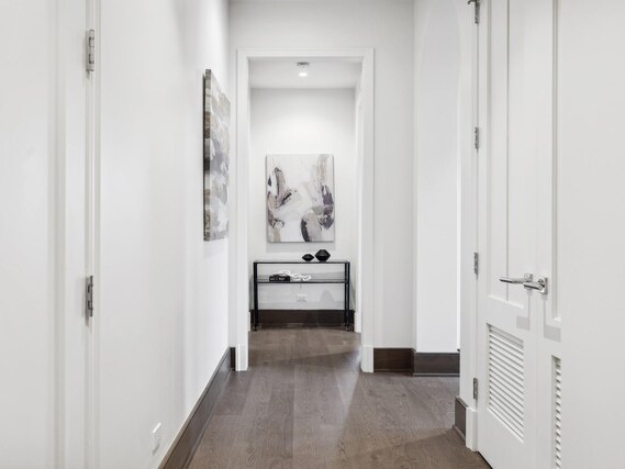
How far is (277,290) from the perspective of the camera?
597cm

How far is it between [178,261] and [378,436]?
1.35 meters

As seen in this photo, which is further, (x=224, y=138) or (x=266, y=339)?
(x=266, y=339)

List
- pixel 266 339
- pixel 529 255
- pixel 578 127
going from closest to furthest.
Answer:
pixel 578 127 < pixel 529 255 < pixel 266 339

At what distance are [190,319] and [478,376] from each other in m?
1.41

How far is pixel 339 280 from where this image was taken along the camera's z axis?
19.4 ft

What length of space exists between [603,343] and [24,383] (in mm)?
1380

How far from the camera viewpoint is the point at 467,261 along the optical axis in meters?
2.66

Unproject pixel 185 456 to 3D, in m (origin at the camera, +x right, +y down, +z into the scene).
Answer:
(-0.56, 0.98, 2.36)

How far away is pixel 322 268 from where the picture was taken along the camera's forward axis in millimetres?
5999

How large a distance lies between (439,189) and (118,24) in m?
2.74

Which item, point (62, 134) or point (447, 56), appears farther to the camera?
point (447, 56)

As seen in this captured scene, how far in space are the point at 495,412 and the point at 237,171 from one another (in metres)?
2.49

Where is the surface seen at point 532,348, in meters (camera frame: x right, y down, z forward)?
(0.80, 0.42, 1.92)

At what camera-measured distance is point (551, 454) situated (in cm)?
177

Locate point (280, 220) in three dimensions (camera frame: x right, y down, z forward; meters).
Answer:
(-0.36, -0.16, 5.98)

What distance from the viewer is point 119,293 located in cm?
157

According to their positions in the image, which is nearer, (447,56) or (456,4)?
(456,4)

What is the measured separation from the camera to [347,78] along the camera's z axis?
5547mm

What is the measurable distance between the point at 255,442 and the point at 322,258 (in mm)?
3292

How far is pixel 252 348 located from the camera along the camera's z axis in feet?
15.6

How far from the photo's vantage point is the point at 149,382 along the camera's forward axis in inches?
75.2

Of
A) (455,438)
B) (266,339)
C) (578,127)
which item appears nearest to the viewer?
(578,127)
